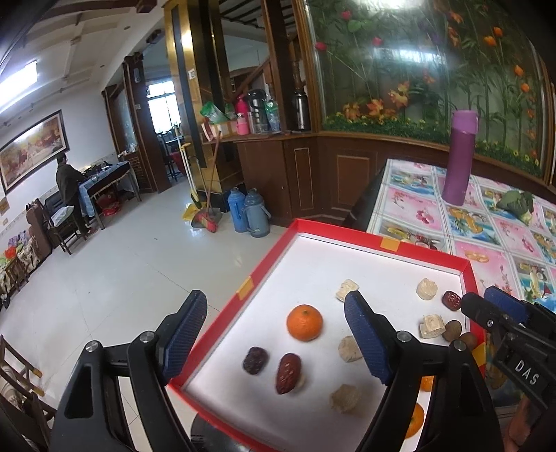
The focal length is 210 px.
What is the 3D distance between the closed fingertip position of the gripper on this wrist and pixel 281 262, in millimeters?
143

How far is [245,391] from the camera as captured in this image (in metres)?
0.146

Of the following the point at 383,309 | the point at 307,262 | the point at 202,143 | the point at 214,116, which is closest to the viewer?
the point at 383,309

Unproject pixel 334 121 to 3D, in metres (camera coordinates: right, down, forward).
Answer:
(0.396, -0.773, 1.278)

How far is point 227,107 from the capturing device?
1.727m

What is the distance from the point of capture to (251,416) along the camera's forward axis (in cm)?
12.6

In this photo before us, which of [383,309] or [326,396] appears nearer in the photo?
[326,396]

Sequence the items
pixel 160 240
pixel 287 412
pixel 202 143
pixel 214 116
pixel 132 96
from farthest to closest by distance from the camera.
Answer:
pixel 132 96 > pixel 160 240 > pixel 202 143 > pixel 214 116 > pixel 287 412

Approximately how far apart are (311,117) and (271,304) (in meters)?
1.410

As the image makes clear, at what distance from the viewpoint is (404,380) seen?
0.048 metres

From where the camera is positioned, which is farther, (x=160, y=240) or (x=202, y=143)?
(x=160, y=240)

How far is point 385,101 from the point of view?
997 millimetres

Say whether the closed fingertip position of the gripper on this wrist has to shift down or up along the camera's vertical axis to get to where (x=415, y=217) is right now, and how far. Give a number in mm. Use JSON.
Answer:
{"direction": "up", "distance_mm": 68}

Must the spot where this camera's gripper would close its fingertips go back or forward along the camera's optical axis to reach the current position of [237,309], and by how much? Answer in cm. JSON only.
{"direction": "forward", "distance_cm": 7.5}

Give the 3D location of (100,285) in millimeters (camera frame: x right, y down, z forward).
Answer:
(-1602, 462, 1432)

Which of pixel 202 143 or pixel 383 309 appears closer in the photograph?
pixel 383 309

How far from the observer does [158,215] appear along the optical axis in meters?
2.409

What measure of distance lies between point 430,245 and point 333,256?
176 millimetres

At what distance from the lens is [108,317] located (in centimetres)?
113.9

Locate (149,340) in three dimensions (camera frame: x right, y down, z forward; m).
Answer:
(-0.049, 0.041, 0.065)

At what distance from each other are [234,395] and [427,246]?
33.0cm

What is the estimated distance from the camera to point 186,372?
0.485 ft

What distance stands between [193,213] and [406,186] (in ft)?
6.816

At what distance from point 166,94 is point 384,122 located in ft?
16.358

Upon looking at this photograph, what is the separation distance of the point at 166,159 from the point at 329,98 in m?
3.179

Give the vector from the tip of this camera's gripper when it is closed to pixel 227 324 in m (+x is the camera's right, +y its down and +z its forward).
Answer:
(-0.047, 0.053, 0.064)

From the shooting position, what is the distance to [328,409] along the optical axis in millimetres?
127
